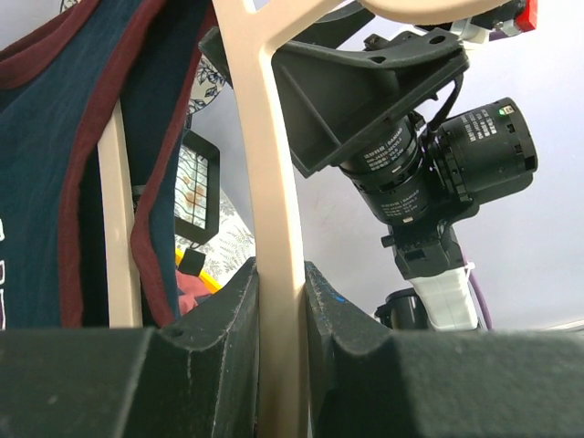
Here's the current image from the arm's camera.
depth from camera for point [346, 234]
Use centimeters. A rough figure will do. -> 88cm
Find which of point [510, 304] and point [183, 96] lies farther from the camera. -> point [510, 304]
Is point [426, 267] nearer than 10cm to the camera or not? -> no
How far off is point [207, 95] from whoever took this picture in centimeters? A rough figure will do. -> 55cm
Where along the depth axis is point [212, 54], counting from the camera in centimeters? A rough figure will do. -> 15cm
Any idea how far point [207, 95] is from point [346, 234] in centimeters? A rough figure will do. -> 48cm
